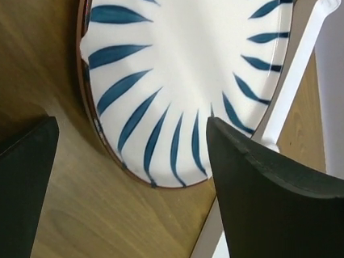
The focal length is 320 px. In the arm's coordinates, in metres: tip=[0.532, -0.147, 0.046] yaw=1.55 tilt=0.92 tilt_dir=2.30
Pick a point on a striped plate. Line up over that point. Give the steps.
Striped plate: pixel (185, 25)
Where the gripper would land: (106, 114)
Error right in the image ≈ 0.066 m
Error up in the image ≈ 0.039 m
Image right, in the arm's axes = (cos(yaw), sin(yaw)) = (cos(1.55), sin(1.55)) = (0.021, 1.000)
Image up, in the arm's axes = (-sin(yaw), cos(yaw)) = (-1.000, 0.021)
Move = error right * image right + error up * image up = 0.066 * (0.021, 1.000) + 0.039 * (-1.000, 0.021) = (-0.038, 0.067) m
New position = tip + move = (0.532, -0.147) + (-0.038, 0.067) = (0.494, -0.080) m
Length of the move = sqrt((-0.038)^2 + 0.067^2) = 0.077 m
Lined up already (within 0.02 m)? 0.077 >= 0.02, so no
